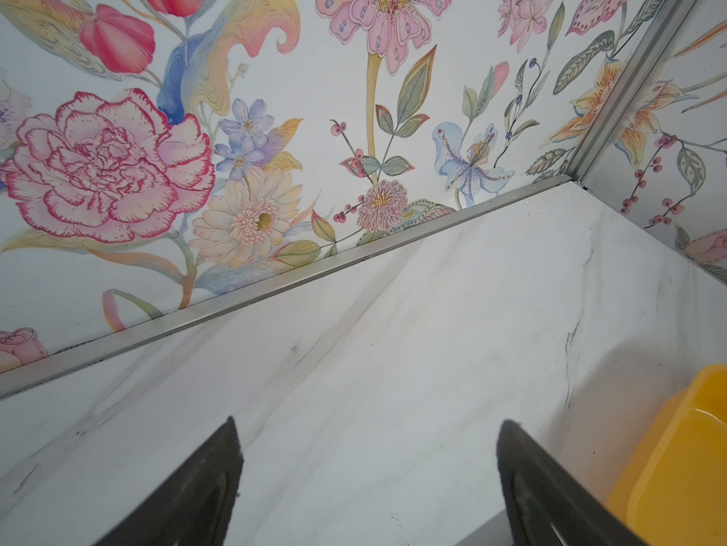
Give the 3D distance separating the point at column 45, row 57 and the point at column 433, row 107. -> roughly 370 mm
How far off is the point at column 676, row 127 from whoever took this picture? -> roughly 494 mm
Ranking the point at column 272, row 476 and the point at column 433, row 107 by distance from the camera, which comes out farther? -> the point at column 433, row 107
